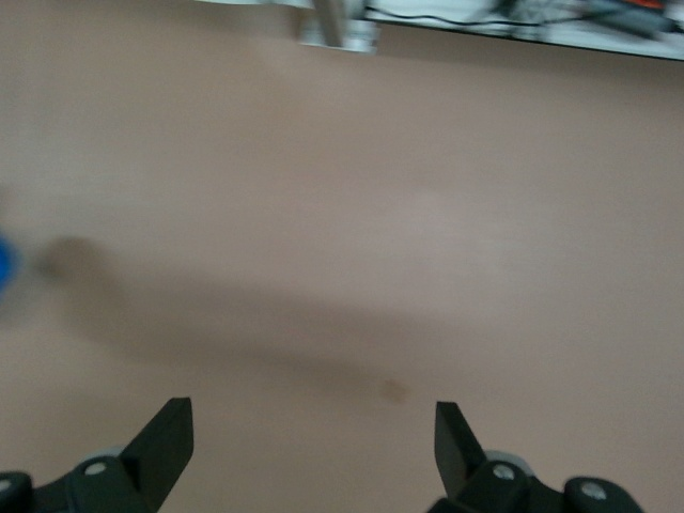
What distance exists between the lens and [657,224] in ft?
1.601

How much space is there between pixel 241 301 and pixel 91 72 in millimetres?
392

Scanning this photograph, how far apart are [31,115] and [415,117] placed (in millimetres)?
545

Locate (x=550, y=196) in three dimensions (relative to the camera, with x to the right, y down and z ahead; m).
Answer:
(0.252, -0.076, 0.503)

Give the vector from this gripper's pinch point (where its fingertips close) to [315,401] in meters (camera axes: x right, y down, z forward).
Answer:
(-0.026, 0.125, 0.368)

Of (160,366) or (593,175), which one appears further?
(160,366)

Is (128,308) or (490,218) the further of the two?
(128,308)

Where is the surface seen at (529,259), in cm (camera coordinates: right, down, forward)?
(22.6, 0.1, 50.4)

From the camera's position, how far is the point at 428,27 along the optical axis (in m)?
0.521

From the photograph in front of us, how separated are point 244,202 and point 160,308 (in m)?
0.184

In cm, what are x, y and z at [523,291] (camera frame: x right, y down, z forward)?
(21.8, 4.0, 50.4)

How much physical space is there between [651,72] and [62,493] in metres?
0.650

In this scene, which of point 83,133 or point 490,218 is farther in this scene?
point 83,133

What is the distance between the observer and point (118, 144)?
572 mm

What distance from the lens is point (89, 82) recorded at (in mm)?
579

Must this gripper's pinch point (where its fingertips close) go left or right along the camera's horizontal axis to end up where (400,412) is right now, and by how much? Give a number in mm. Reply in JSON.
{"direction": "right", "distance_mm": 81}

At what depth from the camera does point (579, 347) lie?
49.5 cm

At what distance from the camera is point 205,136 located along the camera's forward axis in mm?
558

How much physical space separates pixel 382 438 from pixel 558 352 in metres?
0.242

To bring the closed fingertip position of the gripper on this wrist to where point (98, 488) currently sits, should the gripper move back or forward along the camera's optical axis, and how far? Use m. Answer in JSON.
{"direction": "back", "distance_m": 0.067}

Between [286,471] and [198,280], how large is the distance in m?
0.277

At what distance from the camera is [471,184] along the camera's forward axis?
0.515 meters

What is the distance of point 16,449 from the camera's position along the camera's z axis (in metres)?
0.580

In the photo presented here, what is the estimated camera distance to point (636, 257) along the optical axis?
49.0 cm

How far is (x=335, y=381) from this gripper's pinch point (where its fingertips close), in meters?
0.378
